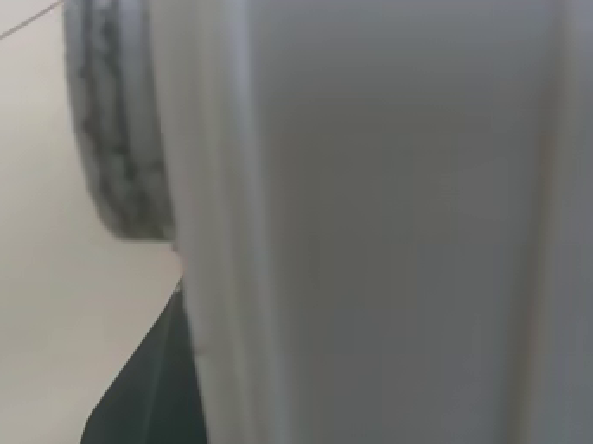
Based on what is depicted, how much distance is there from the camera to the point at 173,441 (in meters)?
0.06

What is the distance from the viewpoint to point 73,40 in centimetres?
5.8

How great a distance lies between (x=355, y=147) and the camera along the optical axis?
55mm

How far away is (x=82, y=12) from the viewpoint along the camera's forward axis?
0.187ft

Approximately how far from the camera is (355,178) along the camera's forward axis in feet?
0.18

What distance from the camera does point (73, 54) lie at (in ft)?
0.19

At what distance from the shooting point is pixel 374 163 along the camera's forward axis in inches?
2.19
